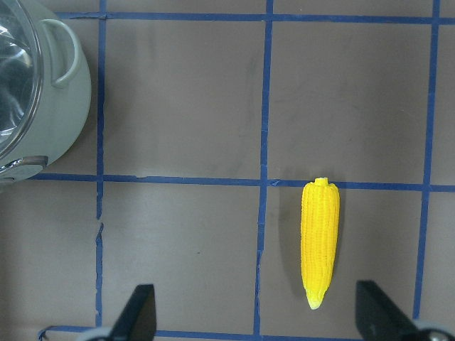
[INFO] the lid side relative to gripper (left/right): left
[INFO] the corn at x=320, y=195 side relative to gripper (left/right): right
[INFO] camera depth of the corn (centimeters): 44.2
[INFO] the lid offset above or below gripper aim (wrist camera) (centimeters; positive means down): -18.6
[INFO] fingertips to the lid along approach axis (centimeters): 28.8
